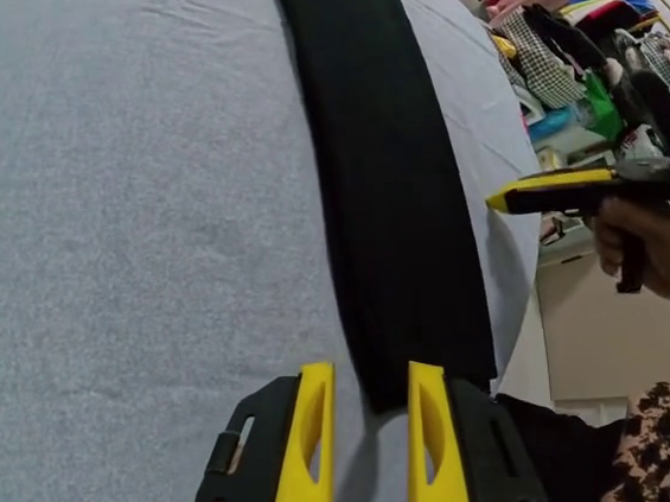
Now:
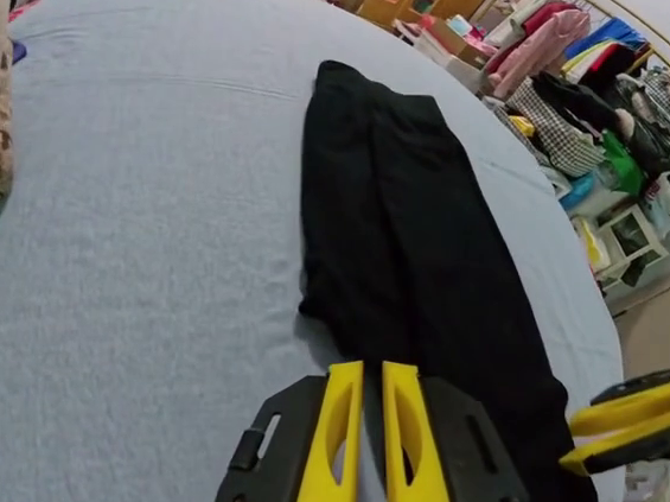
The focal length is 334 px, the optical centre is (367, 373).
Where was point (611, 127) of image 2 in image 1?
[596, 69]
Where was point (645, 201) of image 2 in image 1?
[620, 148]
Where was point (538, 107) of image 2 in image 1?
[524, 33]
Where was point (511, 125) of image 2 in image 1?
[495, 44]
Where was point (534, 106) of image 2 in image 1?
[520, 32]
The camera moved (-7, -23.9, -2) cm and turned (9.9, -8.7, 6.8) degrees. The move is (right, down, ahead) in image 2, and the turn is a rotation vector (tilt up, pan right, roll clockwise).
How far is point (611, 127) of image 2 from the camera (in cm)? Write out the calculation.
In image 1: (596, 69)
Lens distortion: too large to triangulate
Estimated depth ≈ 102.4 cm
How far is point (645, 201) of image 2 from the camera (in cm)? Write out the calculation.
In image 1: (620, 148)
Lens distortion: too large to triangulate
Estimated depth ≈ 119.4 cm
